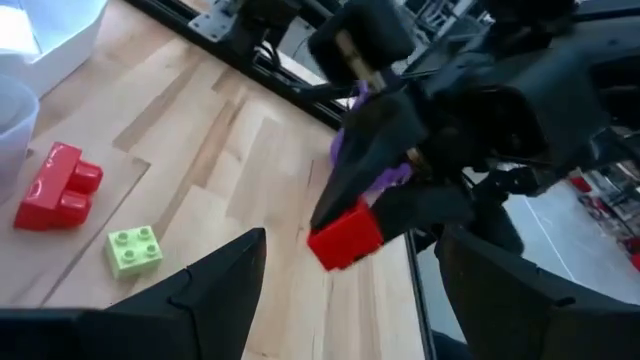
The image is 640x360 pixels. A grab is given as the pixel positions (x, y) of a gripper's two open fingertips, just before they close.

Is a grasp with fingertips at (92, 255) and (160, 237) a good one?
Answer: Yes

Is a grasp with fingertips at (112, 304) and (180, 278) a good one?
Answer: No

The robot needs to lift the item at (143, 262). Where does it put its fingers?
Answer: [[93, 261], [165, 246]]

